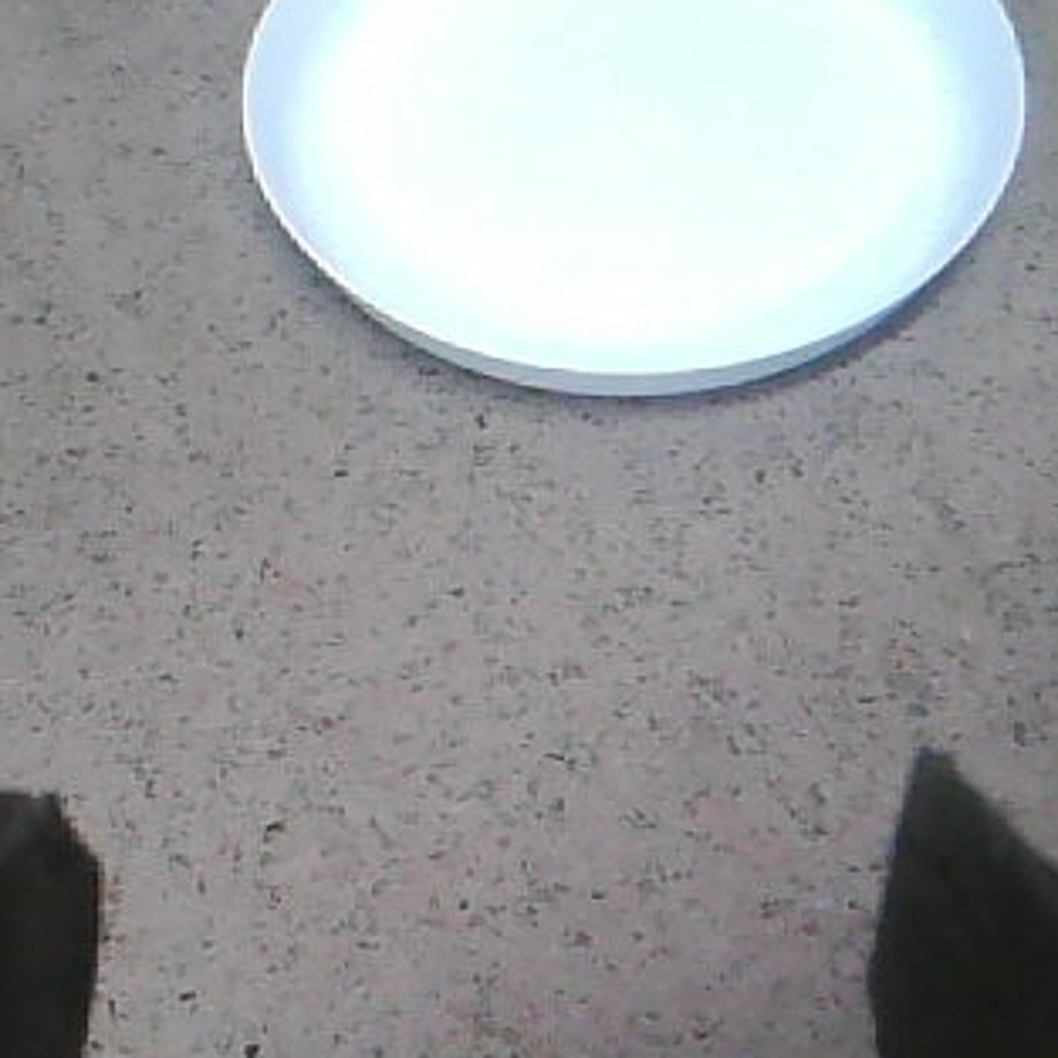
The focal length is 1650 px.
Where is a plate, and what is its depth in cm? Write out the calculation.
Location: (623, 106)
Edges: (245, 113), (1022, 113)
Size in the image = 1022 - 245 = 777 px
Real size ≈ 18.0 cm
Depth = focal length * real size / size in the image = 1650 * 18.0 / 777 = 38.2 cm
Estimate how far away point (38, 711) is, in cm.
32.9
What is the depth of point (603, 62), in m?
0.414
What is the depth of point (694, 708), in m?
0.322
